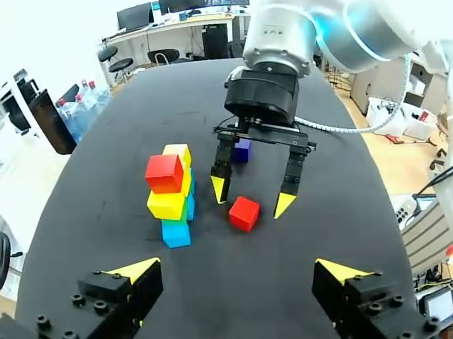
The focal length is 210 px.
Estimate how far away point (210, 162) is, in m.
0.360
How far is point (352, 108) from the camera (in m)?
1.800
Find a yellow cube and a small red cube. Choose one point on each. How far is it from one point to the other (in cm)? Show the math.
Yellow cube: at (165, 206), depth ≈ 20.7 cm
Small red cube: at (243, 213), depth ≈ 26.4 cm
Difference across the image ≈ 8.3 cm
Depth difference = 26.4 − 20.7 = 5.7 cm
Distance = √(difference across the image² + depth difference²) = √(8.3² + 5.7²) = 10.1 cm
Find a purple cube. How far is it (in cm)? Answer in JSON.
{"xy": [241, 155], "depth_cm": 34.6}
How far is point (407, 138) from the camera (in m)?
1.549
